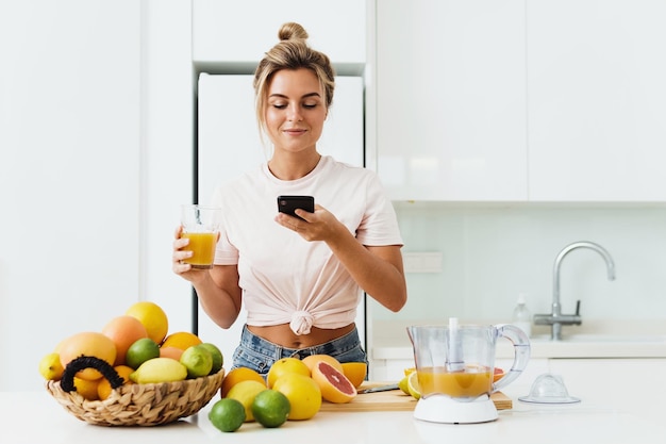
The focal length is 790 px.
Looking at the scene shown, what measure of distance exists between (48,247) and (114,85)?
60 cm

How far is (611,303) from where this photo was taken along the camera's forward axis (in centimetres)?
340

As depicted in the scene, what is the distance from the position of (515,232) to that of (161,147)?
61.1 inches

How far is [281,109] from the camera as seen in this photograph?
187 centimetres

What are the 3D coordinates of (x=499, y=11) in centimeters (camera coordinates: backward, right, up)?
(-304, 64, 81)

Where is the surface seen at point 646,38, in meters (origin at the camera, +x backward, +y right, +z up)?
(-3.10, 1.23, 0.72)

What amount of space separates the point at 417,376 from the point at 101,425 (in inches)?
20.3

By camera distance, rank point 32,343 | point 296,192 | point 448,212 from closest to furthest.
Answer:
point 296,192 < point 32,343 < point 448,212

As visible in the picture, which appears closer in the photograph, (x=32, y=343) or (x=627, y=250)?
(x=32, y=343)

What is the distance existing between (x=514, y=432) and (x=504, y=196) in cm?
187

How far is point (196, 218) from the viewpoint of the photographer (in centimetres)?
146

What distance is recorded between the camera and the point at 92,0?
9.11 feet

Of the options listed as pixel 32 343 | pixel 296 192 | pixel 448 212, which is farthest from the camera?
pixel 448 212

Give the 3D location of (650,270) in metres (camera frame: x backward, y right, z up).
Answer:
(-3.43, 1.38, -0.21)

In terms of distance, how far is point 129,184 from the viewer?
2736 mm

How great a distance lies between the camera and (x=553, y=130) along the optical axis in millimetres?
3023

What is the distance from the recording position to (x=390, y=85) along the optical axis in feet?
9.77

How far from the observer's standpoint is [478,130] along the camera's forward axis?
2.99 metres

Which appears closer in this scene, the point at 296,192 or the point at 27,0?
the point at 296,192

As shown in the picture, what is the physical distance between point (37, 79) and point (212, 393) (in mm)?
1852

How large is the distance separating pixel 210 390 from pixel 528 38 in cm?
225

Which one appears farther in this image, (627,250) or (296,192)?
(627,250)

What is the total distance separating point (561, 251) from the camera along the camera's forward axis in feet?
10.8
